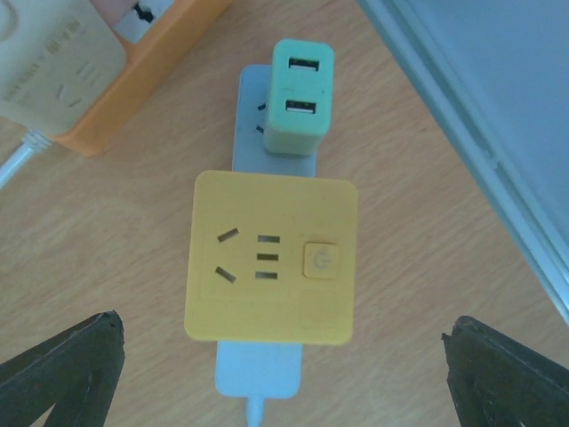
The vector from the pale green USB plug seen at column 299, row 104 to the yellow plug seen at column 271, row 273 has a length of 0.069 m.
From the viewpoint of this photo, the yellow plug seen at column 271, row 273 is 0.123 m away.
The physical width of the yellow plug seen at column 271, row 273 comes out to 0.058 m.
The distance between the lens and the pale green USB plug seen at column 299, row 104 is 0.142 m.
